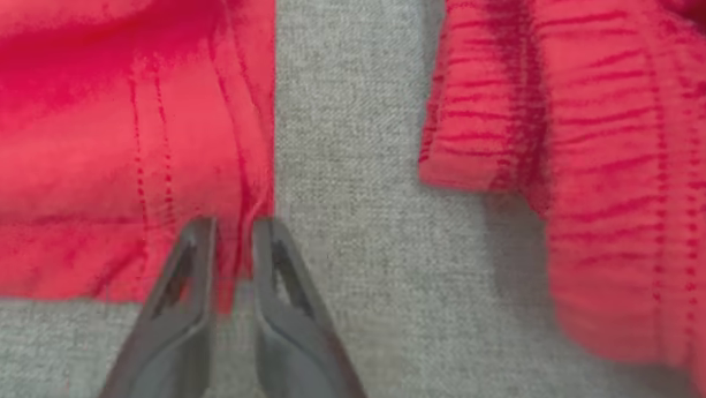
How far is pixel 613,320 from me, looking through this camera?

3.3 inches.

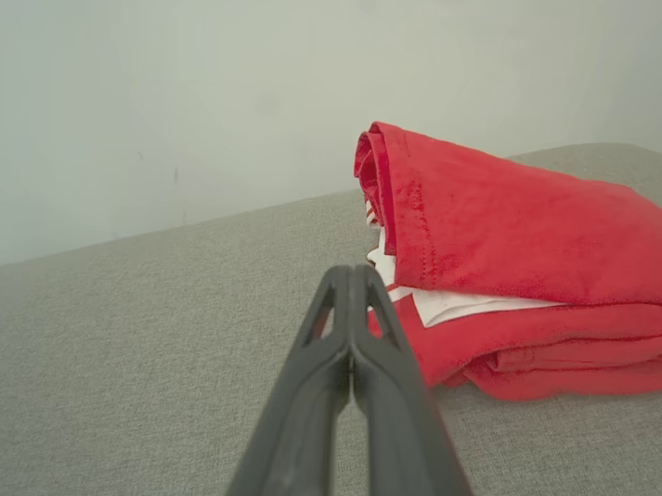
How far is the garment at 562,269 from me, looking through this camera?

7.9 inches.

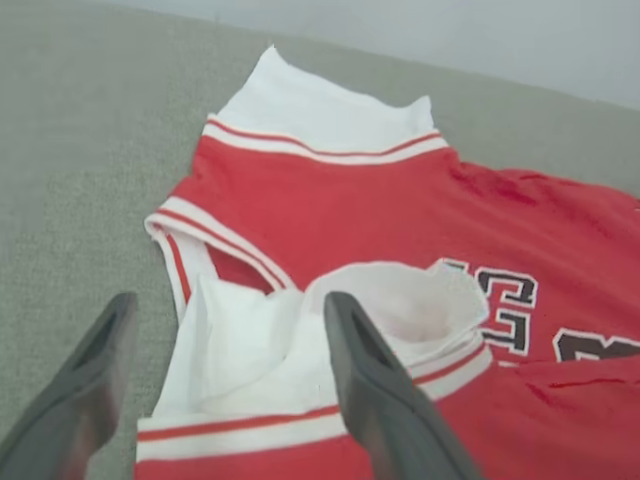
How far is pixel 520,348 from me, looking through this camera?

10.1 inches.

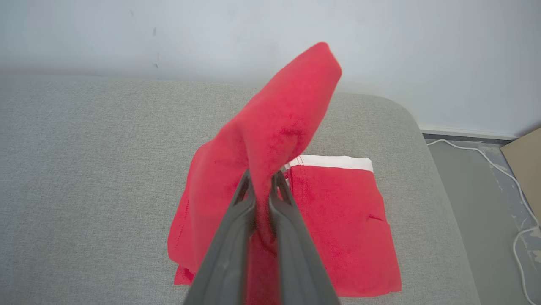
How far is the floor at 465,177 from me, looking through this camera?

28.1 inches.

